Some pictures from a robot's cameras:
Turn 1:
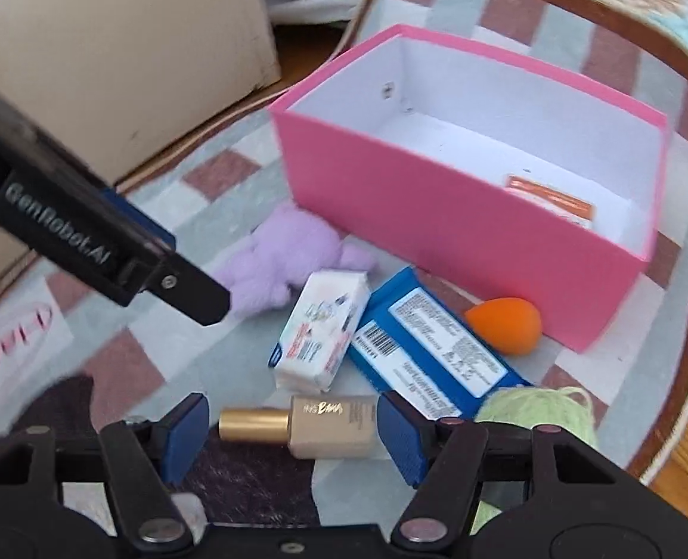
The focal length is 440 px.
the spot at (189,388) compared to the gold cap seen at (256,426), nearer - The gold cap seen at (256,426)
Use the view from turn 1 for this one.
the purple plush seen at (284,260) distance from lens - 33 centimeters
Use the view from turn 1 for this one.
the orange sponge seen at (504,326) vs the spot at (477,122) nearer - The orange sponge seen at (504,326)
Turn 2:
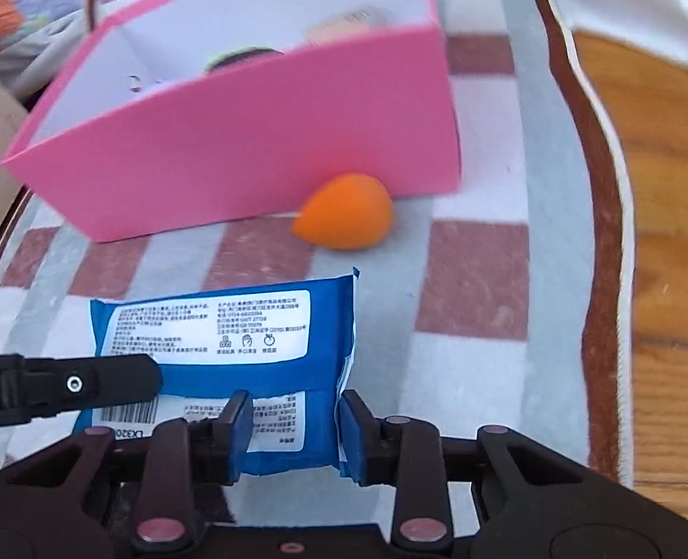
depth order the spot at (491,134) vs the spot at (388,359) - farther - The spot at (491,134)
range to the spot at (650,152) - 24 centimeters
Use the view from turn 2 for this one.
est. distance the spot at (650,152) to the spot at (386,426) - 27 centimeters
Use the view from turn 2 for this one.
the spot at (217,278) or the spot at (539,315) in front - The spot at (539,315)
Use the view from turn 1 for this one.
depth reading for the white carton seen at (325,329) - 29 centimeters
